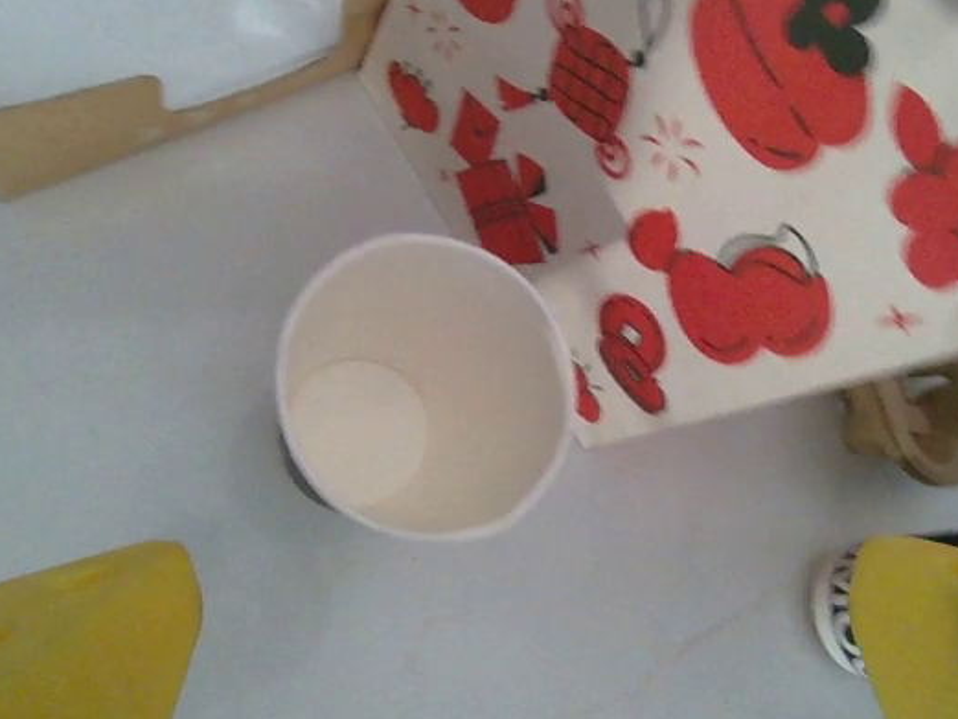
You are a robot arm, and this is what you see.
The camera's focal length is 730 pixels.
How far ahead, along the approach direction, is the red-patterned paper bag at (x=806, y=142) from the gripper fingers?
Approx. 12.0 centimeters
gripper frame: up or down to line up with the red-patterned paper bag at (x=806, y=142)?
Up
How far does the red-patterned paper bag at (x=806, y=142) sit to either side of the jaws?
7.5 centimeters to the right
